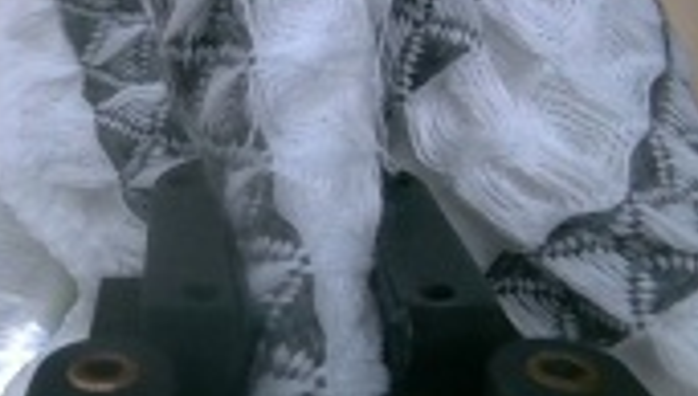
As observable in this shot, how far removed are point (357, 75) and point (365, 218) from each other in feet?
0.042

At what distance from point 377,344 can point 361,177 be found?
0.56 inches

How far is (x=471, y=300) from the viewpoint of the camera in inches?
2.88

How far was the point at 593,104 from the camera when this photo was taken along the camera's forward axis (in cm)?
8.4

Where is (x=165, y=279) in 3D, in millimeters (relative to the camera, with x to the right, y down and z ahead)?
(-15, 7, 73)

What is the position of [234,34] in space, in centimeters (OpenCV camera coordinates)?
(-1.0, -1.5, 7.9)

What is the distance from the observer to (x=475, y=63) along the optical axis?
0.087m

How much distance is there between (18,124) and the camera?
9.7 cm

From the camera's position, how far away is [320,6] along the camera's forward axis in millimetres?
79

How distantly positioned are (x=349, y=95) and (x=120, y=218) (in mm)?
33

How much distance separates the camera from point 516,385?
69 mm

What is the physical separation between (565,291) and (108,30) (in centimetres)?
5.4

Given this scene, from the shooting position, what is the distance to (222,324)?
0.070 m

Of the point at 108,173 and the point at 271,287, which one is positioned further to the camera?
the point at 108,173

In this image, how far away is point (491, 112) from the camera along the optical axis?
3.35 inches

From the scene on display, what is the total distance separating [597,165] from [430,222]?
15 millimetres

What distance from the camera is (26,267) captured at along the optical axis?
127mm

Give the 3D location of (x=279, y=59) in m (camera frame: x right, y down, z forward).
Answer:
(-0.006, -0.012, 0.078)

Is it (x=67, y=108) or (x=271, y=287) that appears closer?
(x=271, y=287)
